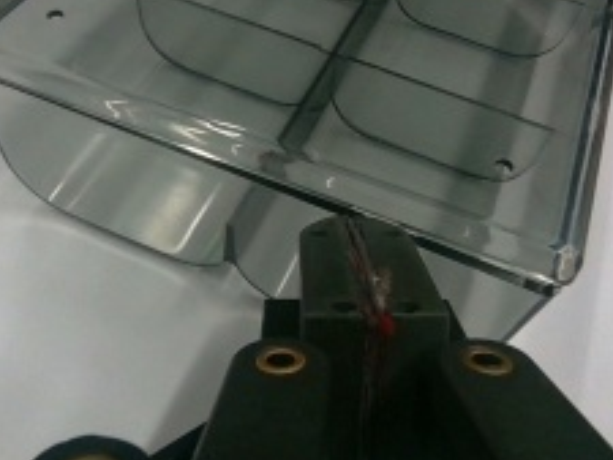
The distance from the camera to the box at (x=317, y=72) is 18.9 cm.
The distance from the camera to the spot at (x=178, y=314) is 13.9 cm.
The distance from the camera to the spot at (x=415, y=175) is 16.8 cm.
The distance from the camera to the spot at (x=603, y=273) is 15.7 cm.
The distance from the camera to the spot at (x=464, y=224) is 10.5 cm.
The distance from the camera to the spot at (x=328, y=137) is 17.3 cm.
